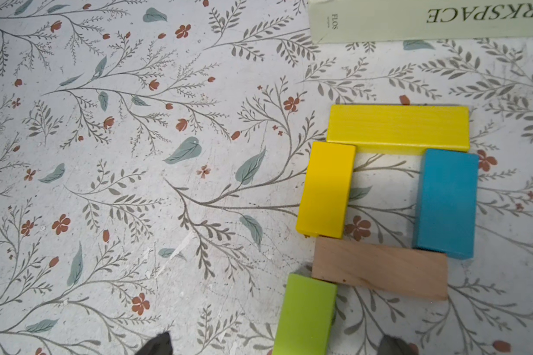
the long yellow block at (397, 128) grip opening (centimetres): 3.2
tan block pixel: (378, 267)
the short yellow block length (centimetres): 6.1
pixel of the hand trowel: not in view
